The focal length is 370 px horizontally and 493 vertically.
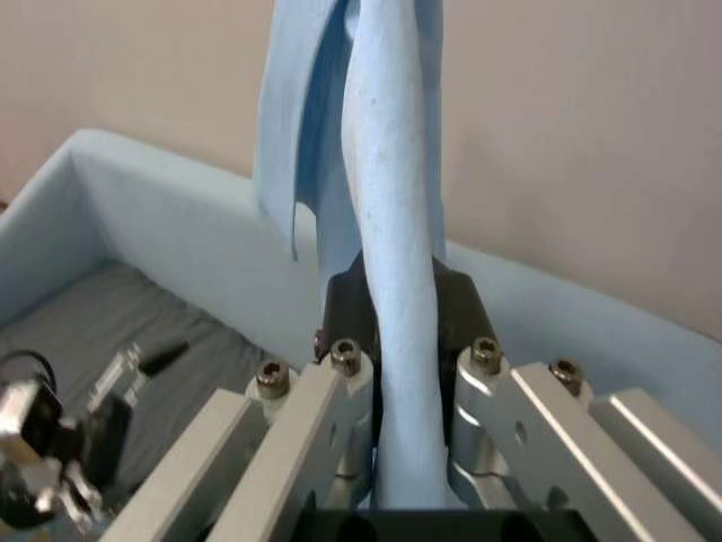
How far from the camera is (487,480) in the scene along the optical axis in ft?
0.303

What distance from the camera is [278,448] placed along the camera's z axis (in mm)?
65

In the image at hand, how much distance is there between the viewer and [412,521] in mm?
57

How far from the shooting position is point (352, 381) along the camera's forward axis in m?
0.089

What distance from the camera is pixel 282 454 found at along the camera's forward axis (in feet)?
0.210

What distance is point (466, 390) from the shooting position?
8.8 centimetres

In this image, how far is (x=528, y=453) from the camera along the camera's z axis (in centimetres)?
7.3

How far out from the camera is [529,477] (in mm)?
73
